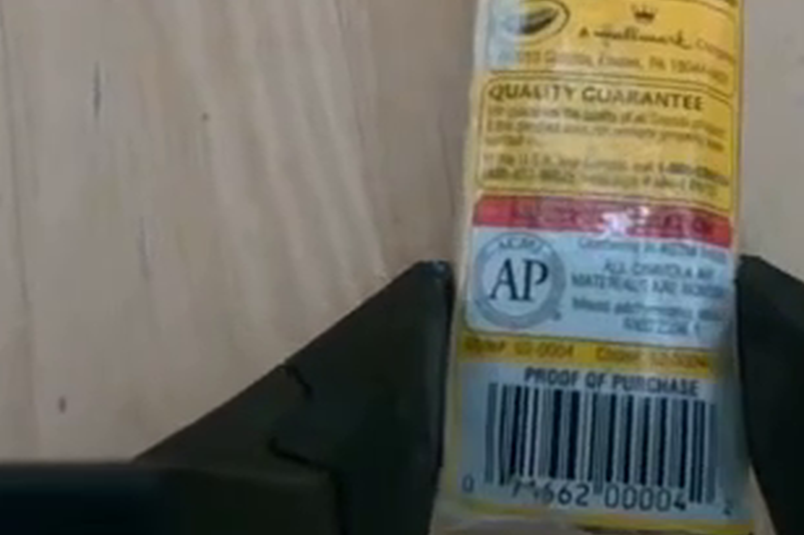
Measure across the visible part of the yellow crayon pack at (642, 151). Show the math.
True size ≈ 3.1 cm
Edges: (469, 142), (737, 157)
Apparent size = √((737 − 469)² + (157 − 142)²) = 268 px
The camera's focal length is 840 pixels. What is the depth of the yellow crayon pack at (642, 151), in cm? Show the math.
Depth = focal length × true size / apparent size = 840 × 3.1 / 268 = 9.7 cm
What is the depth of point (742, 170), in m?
0.101
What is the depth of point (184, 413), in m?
0.092
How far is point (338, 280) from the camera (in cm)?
9.6
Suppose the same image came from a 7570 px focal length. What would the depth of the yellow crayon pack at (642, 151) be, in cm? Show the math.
Depth = focal length × true size / apparent size = 7570 × 3.1 / 268 = 87.6 cm
